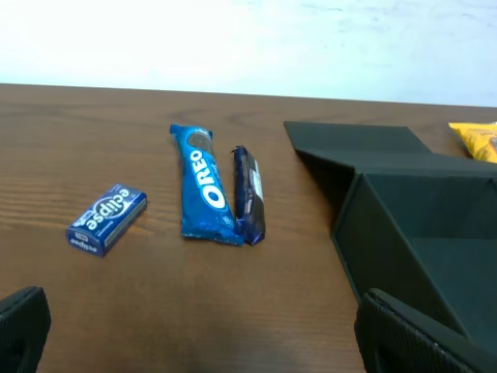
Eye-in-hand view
**In pixel coordinates, is x of the small blue Eclipse gum packet located at 97,229 minus x of the blue Oreo packet located at 208,222 positive or negative?**
Negative.

**Should I tell a person facing the camera to turn to their left from the blue Oreo packet located at 208,222 to find the small blue Eclipse gum packet located at 97,229?**
No.

